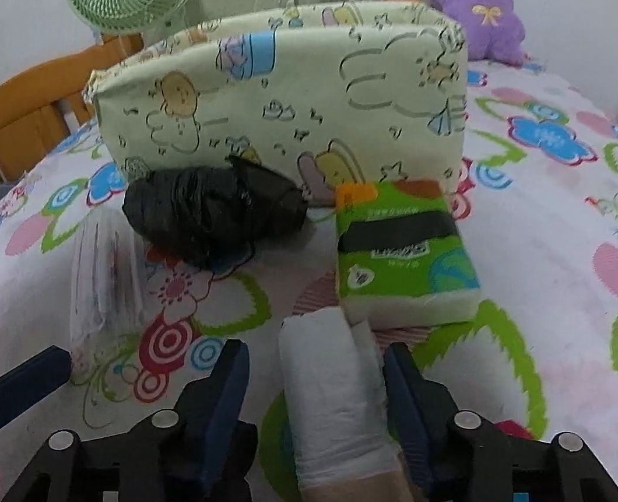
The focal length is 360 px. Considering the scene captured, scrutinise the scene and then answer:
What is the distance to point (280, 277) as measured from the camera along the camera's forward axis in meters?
0.17

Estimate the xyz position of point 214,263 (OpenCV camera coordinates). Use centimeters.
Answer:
(-4.8, 0.6, 17.8)

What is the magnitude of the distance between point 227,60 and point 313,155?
0.202ft

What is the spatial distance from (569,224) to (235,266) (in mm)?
186

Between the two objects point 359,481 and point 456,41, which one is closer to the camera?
point 359,481

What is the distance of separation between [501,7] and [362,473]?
564 mm

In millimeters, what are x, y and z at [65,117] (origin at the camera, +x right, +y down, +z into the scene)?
(-607, -336, 700)

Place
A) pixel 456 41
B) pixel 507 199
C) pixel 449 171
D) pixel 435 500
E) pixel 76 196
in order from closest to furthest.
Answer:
pixel 435 500 < pixel 456 41 < pixel 449 171 < pixel 507 199 < pixel 76 196

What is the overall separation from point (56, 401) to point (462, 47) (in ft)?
0.79

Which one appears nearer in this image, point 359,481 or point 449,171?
point 359,481

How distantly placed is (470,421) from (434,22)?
0.608 ft

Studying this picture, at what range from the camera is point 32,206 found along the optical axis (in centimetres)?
28.2

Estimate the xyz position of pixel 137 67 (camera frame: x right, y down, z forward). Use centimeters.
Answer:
(-8.4, -9.0, 14.5)

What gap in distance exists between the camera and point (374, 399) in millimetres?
104

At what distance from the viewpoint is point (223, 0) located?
525 mm

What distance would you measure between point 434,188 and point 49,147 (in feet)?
3.21

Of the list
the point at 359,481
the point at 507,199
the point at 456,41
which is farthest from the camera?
the point at 507,199

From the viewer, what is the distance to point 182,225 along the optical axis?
0.539 ft

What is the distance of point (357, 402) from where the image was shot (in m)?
0.10

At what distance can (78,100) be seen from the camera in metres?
0.65

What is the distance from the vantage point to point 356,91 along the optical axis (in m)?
0.14

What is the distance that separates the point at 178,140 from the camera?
171 mm
